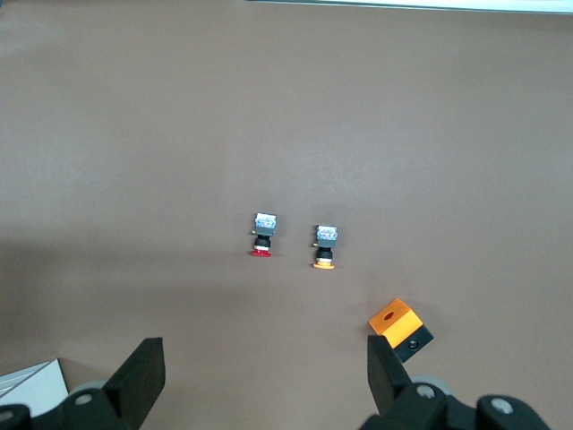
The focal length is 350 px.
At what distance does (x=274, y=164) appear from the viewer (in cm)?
64.0

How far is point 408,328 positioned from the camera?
57.9cm

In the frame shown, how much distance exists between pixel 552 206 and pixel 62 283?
0.936 meters

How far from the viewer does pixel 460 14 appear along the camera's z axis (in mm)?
636

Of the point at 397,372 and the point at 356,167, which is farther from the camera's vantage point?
the point at 356,167

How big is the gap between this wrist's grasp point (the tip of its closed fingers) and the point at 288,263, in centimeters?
48.5

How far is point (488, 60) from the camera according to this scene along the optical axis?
64.1 centimetres

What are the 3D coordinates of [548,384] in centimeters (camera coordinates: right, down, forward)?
(50.5, 32.7, 66.8)

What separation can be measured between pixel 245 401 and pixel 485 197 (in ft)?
1.962

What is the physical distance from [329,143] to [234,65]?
22.5 cm

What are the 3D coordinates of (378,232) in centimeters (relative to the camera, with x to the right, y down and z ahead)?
(16.8, 3.0, 64.9)

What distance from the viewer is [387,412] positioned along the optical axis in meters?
0.094

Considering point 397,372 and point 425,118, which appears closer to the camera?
point 397,372

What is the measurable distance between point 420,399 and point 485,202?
2.128 feet

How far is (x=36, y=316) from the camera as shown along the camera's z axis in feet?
2.098

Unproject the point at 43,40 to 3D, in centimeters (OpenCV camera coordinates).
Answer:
(-44.3, -31.7, 62.0)

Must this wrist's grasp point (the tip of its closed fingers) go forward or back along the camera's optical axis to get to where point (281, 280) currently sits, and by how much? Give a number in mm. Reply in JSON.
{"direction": "forward", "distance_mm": 485}

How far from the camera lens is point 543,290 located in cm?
66.0

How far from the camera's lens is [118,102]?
2.062 ft

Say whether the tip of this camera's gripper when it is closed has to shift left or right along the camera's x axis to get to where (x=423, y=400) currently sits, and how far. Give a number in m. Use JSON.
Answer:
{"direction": "right", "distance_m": 0.050}

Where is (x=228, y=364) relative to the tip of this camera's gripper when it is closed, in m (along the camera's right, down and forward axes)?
(-0.102, 0.220, 0.489)

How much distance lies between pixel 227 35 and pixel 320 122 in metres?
0.231

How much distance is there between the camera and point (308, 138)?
0.639 meters

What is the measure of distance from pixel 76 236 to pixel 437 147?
0.691m
